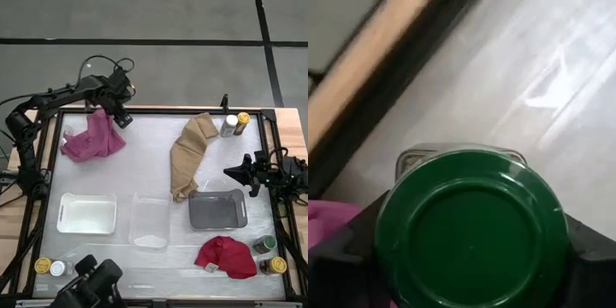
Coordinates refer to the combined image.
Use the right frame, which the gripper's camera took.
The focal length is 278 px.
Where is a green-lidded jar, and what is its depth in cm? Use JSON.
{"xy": [471, 233], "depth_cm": 6.6}
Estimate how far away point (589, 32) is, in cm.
17.3
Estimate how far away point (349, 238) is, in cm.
6.7
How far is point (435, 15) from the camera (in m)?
0.167
